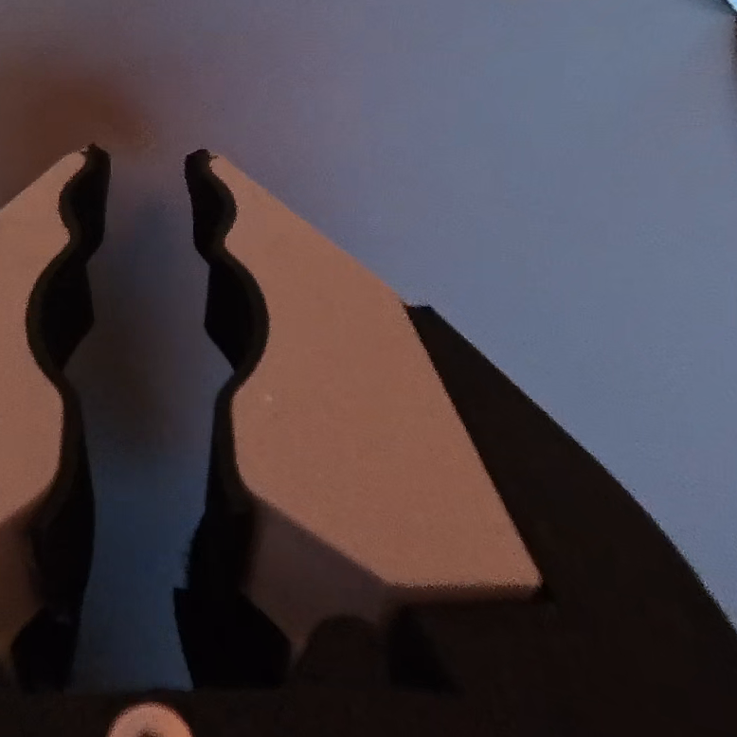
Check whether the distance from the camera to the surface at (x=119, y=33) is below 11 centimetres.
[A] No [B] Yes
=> [A]
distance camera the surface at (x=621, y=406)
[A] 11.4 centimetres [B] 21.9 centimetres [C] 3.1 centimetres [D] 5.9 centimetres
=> [B]
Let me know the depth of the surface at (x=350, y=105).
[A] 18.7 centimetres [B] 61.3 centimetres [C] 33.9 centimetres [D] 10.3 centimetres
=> [A]
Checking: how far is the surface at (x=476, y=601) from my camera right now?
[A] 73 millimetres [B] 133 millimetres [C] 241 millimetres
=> [A]
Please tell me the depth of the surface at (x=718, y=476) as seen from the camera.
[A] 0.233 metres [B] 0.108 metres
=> [A]
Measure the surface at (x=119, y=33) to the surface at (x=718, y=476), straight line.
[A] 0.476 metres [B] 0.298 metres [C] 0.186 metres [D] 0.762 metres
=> [C]
